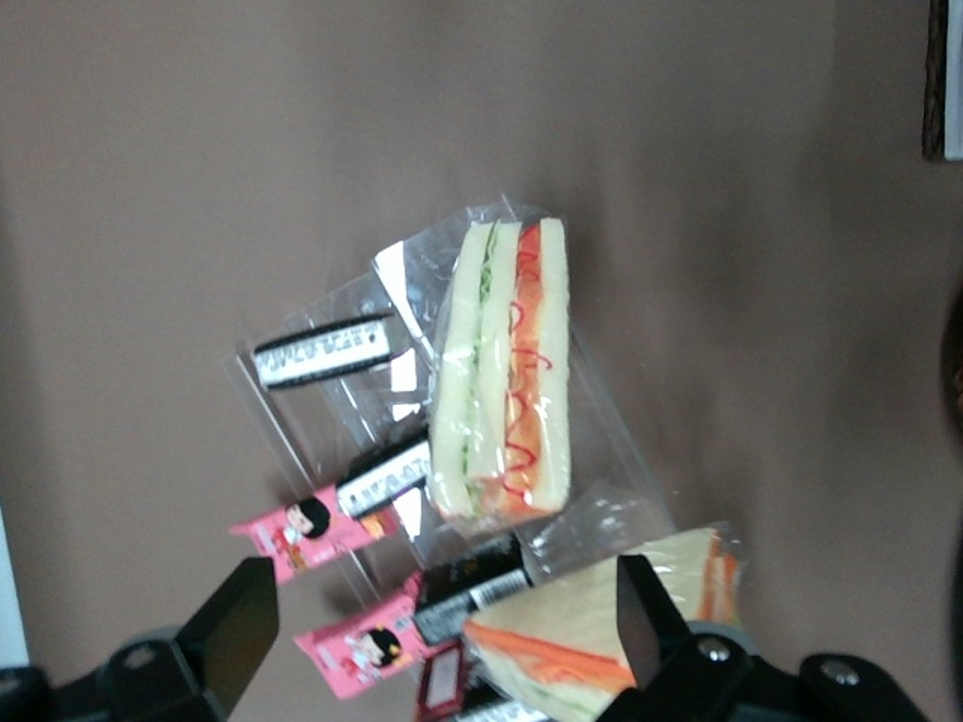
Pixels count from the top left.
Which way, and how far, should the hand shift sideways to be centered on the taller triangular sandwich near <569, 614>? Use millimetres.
49 mm right

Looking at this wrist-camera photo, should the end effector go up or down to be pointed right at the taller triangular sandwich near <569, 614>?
down

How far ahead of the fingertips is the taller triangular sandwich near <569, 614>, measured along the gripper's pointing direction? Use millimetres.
approximately 117 mm

